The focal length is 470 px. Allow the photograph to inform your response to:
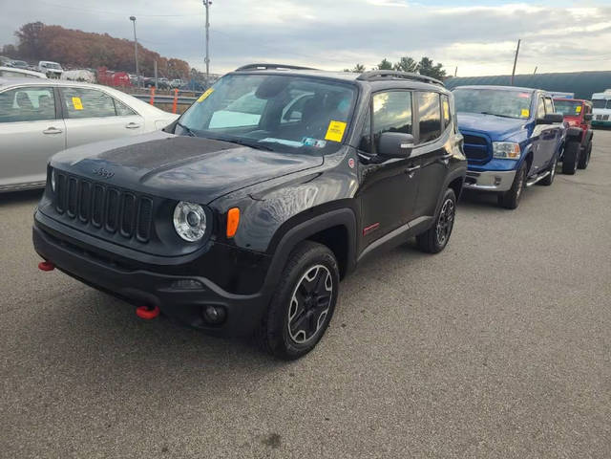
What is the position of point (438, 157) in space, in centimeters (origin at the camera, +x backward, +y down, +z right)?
(-461, -70, 130)

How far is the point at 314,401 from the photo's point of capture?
2713 mm

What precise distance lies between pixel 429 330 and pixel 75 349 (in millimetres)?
2491

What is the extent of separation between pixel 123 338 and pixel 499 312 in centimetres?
300

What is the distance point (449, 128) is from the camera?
4.99 meters

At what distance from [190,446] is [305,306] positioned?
1.08m

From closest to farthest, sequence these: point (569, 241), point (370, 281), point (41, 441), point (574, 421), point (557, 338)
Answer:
point (41, 441)
point (574, 421)
point (557, 338)
point (370, 281)
point (569, 241)

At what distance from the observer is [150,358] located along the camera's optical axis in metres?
2.97

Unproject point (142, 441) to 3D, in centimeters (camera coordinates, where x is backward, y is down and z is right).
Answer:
(-231, 104, -80)

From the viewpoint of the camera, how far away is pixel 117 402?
2566 mm

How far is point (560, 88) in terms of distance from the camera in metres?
50.5

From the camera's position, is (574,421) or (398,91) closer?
(574,421)

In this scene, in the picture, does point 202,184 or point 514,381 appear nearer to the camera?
point 202,184

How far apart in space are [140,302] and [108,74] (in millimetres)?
45403

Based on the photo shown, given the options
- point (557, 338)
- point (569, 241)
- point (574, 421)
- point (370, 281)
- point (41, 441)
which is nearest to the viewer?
point (41, 441)

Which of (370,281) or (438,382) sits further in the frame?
(370,281)

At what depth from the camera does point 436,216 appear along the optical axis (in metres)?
4.96

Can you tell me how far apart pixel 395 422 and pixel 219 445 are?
0.96 m

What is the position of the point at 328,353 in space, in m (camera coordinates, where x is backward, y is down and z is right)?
(-3.21, 0.84, 0.16)

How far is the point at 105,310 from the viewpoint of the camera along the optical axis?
11.4 feet

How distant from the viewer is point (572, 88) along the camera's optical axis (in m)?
49.3

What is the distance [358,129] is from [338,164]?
40cm

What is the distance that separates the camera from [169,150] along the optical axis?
120 inches
